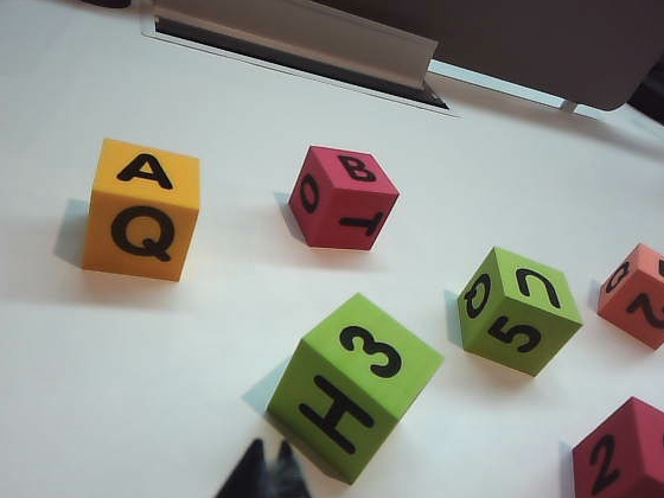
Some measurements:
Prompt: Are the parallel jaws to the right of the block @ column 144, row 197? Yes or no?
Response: Yes.

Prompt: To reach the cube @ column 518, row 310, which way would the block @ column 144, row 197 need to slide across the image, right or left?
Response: Right.

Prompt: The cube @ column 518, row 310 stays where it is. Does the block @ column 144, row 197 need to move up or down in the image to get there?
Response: Down.

